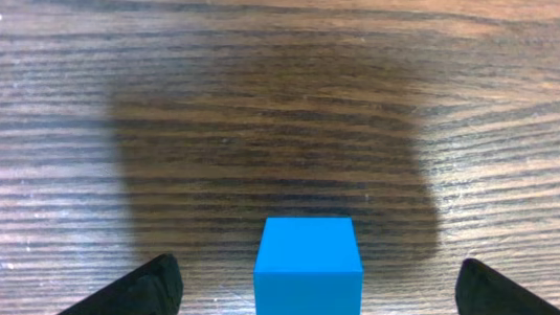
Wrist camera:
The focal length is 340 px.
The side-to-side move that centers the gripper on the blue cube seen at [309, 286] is 2 mm left.
